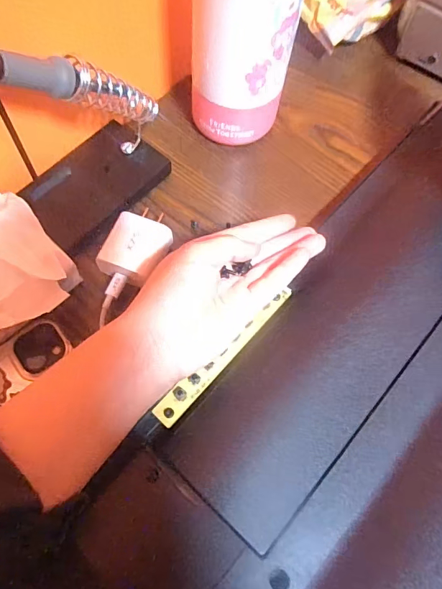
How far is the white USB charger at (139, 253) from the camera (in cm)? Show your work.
Endpoints: (161, 222), (129, 283)
Actual span: about 4.9 cm
Span in pixels = sqrt((161 - 129)^2 + (283 - 222)^2) = 69 px
Focal length: about 420 px
Depth = focal length * actual span / span in pixels = 420 * 4.9 / 69 = 29.8 cm
